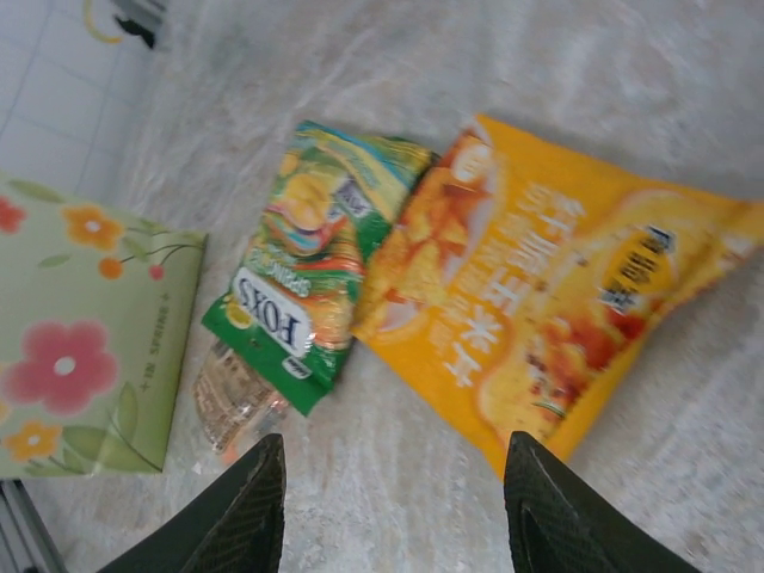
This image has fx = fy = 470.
To line up with the gripper, the green packet at x=343, y=185 must be moved to the right in this image.
Looking at the image, the small orange packet at x=527, y=273 is positioned relative to the green packet at x=343, y=185 in this vertical direction: down.
Horizontal move in the image needed to bring the green packet at x=343, y=185 to the small orange packet at x=527, y=273: right.
In distance from the camera, the green packet at x=343, y=185 compared with the small orange packet at x=527, y=273 is farther.
